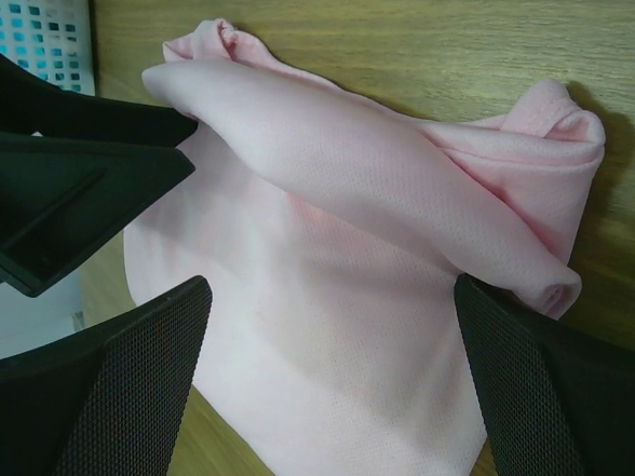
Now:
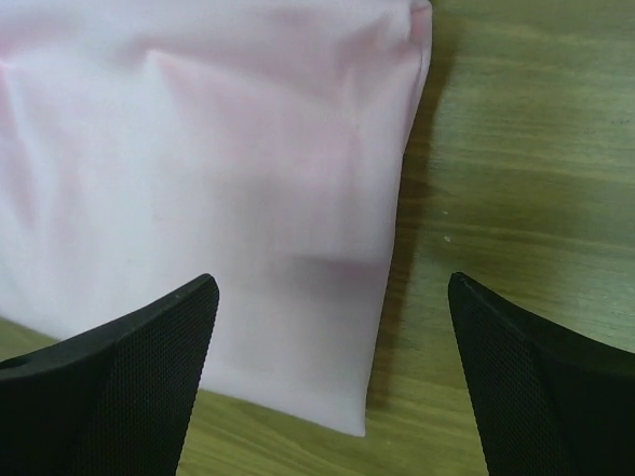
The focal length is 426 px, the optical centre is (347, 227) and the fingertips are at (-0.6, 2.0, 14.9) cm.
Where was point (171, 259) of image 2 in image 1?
[263, 355]
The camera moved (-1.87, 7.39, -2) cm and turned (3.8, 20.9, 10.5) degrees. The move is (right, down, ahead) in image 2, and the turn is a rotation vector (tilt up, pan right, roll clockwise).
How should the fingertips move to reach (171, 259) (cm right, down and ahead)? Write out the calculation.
In image 1: (263, 355)
Lens distortion: small
Without the rotation = (263, 355) rotated by (-3.8, -20.9, -10.5) degrees = (111, 440)
Disparity in y = 440 − 259 = 181 px
Pixels from centre = 440 − 227 = 213 px
Depth = (focal length × move down − pixels from centre × move ahead) / disparity = (426 × 7.39 − 213 × (-2)) / 181 = (3148.14 − (-426)) / 181 = 3574.14 / 181 = 19.7 cm
Right of the camera = (x − centre x) × depth / focal length = (171 − 347) × 19.7 / 426 = -8.1 cm
Down from the camera = (y − centre y) × depth / focal length = (259 − 227) × 19.7 / 426 = 1.5 cm
From the fingertips = (right, down, depth) − fingertips = (-8.1, 1.5, 19.7) − (-0.6, 2.0, 14.9) = (-7.5, -0.5, 4.8) cm
Between the fingers? no
